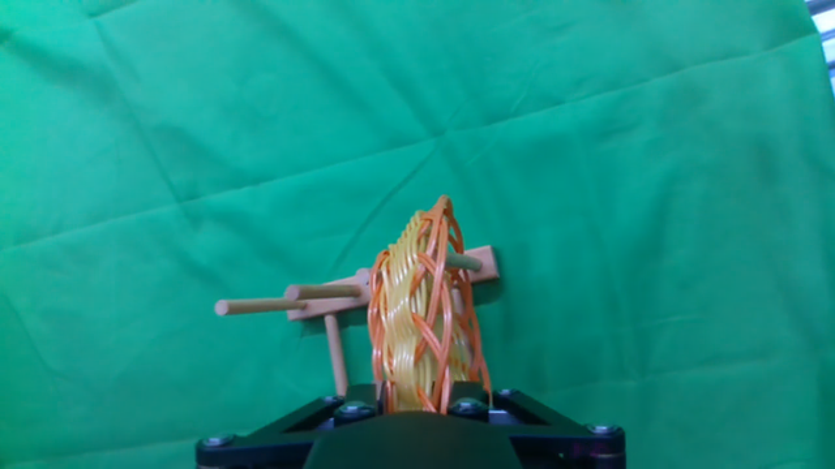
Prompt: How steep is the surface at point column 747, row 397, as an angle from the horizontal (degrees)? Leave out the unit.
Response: 0

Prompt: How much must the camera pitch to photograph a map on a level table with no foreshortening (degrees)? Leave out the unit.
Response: 16

